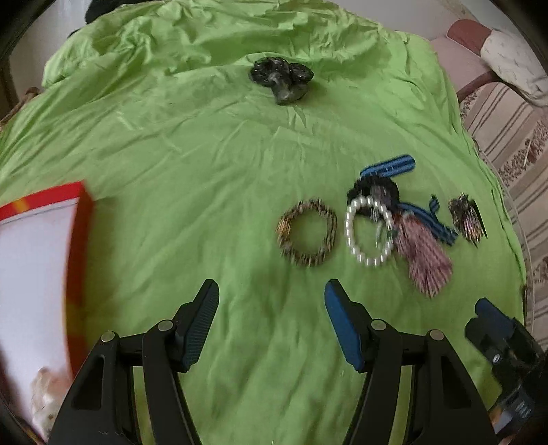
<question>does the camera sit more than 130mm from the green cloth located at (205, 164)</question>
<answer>Yes</answer>
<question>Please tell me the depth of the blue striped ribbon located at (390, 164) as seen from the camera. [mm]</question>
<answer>About 198mm</answer>
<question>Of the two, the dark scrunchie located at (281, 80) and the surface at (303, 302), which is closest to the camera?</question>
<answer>The surface at (303, 302)</answer>
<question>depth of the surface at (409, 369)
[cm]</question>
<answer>About 13.0cm</answer>
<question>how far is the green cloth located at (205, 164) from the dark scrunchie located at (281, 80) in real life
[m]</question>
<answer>About 0.175m</answer>
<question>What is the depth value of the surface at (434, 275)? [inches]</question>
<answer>About 5.7in</answer>
